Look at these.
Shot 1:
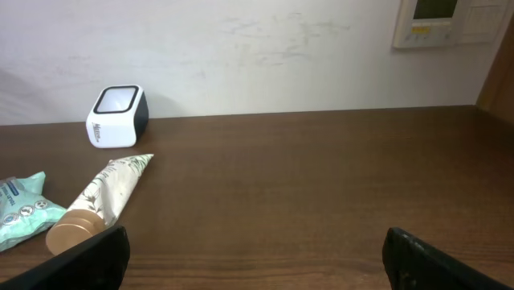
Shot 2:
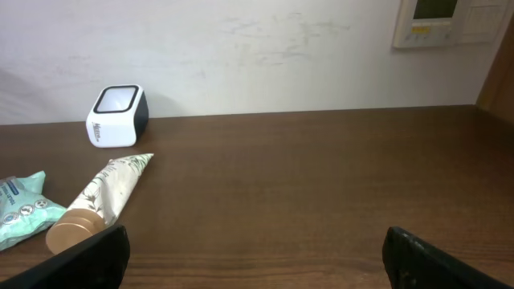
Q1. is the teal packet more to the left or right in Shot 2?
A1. left

